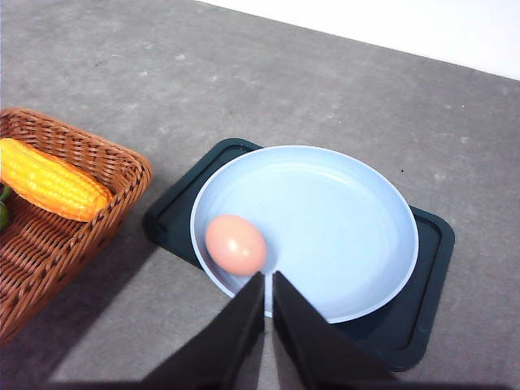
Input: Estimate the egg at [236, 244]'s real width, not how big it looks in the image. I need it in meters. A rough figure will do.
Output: 0.05
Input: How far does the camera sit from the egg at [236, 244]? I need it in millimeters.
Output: 289
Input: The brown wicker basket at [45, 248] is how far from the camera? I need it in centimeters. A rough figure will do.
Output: 33
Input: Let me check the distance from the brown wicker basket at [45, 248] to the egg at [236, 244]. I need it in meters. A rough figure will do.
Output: 0.17
